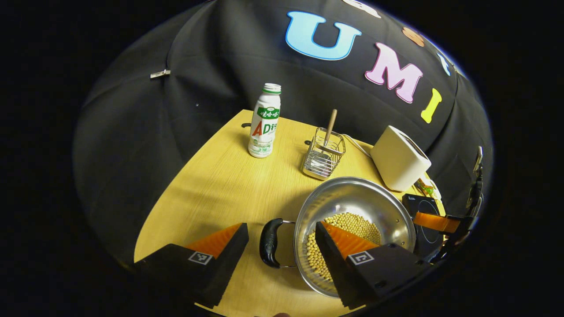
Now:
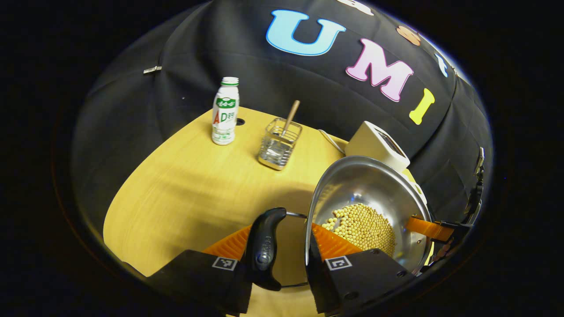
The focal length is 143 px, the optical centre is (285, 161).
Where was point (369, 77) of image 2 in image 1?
[385, 80]
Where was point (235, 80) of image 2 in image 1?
[278, 88]
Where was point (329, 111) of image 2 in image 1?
[350, 115]
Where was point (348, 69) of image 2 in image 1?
[367, 73]
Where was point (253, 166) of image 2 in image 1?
[298, 178]
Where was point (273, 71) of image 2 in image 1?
[295, 75]
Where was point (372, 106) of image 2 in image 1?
[389, 108]
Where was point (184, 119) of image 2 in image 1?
[201, 127]
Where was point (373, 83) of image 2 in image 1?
[390, 87]
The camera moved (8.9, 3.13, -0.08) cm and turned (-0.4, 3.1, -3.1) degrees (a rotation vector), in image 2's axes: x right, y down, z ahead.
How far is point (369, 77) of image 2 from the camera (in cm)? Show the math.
Same point in image 1: (385, 80)
Lens distortion: too large to triangulate
Depth: about 47.2 cm
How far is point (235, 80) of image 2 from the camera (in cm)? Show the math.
Same point in image 1: (278, 88)
Lens distortion: too large to triangulate
Depth: about 24.6 cm
